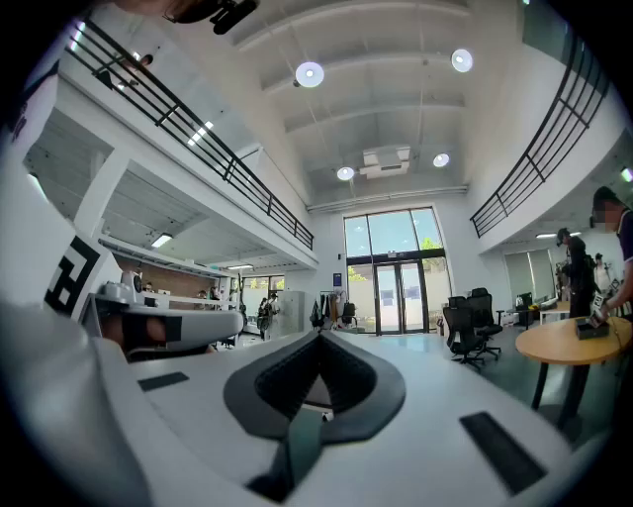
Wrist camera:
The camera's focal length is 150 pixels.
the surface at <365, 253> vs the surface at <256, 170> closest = The surface at <256, 170>
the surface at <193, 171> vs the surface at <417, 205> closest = The surface at <193, 171>
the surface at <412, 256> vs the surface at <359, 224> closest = The surface at <412, 256>
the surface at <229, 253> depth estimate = 3.82 metres
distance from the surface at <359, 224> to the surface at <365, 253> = 1.12 metres
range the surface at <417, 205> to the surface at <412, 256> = 1.86 metres
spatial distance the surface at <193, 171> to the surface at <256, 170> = 1.79 metres
